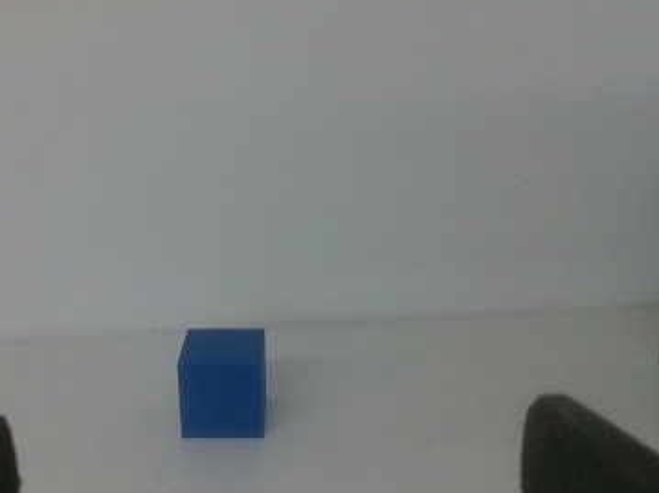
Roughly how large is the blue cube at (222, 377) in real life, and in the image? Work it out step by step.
Actual size ≈ 6.7 cm
Opposite edges: (222, 330), (222, 437)
Size in the image = 437 - 330 = 107 px
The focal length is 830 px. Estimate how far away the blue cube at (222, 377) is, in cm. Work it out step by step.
Depth = focal length * actual size / size in the image = 830 * 6.7 / 107 = 52.0 cm
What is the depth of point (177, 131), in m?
0.614
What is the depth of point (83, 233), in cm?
63.8
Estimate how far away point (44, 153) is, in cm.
61.5
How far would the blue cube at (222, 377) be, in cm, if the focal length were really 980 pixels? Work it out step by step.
Depth = focal length * actual size / size in the image = 980 * 6.7 / 107 = 61.4 cm
